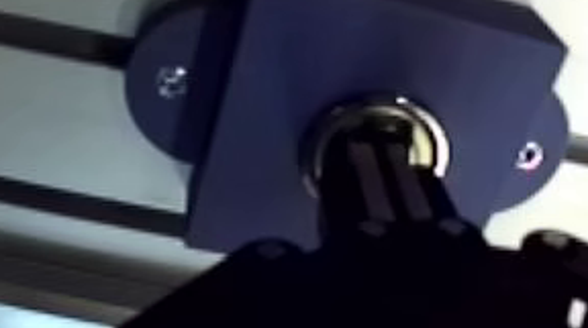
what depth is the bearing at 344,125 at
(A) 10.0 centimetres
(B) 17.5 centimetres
(B)
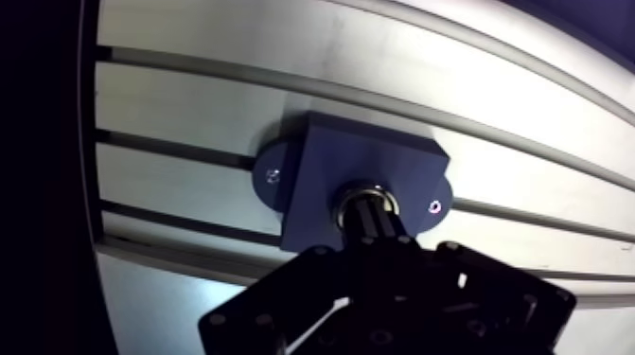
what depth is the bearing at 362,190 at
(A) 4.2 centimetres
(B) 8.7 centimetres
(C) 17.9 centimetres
(C)
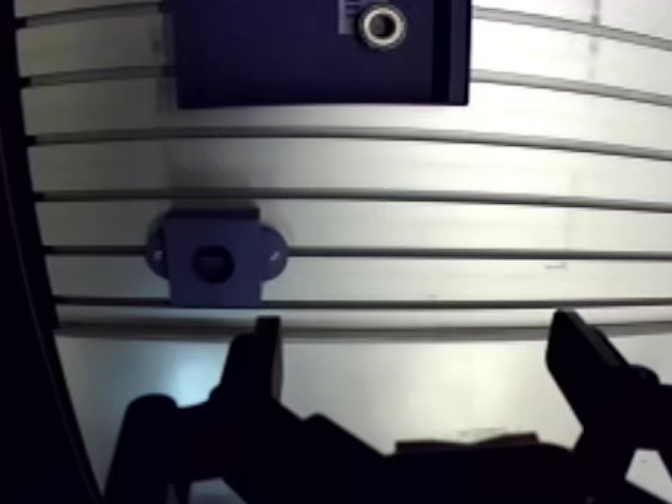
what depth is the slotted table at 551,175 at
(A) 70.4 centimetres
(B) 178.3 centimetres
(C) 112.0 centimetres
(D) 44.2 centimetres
(D)
